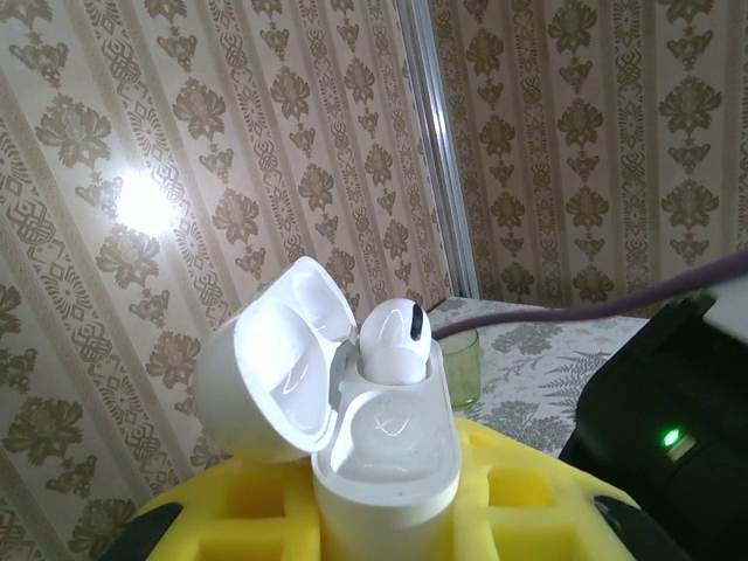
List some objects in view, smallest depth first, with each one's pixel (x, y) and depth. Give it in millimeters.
1. white wireless earbud: [395, 338], 91 mm
2. black electronic device: [664, 421], 142 mm
3. green glass cup: [461, 352], 559 mm

